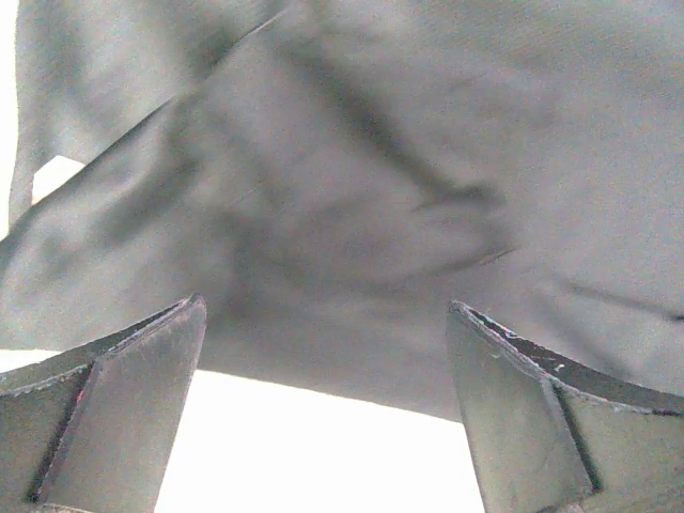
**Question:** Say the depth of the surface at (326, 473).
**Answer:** About 25.1 cm.

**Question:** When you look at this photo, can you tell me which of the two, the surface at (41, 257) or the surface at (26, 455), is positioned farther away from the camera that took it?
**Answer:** The surface at (41, 257).

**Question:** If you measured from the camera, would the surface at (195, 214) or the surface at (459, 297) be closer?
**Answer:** The surface at (195, 214).

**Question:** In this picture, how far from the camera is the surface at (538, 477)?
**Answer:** About 7.9 cm.

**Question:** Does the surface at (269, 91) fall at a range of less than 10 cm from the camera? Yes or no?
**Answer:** No.

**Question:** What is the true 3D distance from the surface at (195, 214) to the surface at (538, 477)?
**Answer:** About 14.8 cm.

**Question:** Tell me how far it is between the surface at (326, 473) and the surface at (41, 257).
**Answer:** About 19.2 cm.

